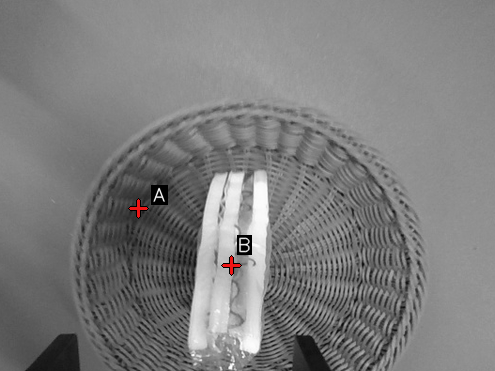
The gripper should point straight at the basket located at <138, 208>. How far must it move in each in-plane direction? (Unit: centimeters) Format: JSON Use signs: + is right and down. {"right_cm": -5.7, "down_cm": -3.7}
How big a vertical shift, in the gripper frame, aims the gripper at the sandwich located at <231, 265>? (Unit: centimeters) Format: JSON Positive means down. {"down_cm": -0.9}
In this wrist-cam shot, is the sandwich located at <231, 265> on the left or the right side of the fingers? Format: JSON {"result": "right"}
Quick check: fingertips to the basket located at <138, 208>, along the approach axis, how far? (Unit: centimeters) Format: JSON {"result_cm": 17.7}
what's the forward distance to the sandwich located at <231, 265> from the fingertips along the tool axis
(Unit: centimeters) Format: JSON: {"result_cm": 8.9}
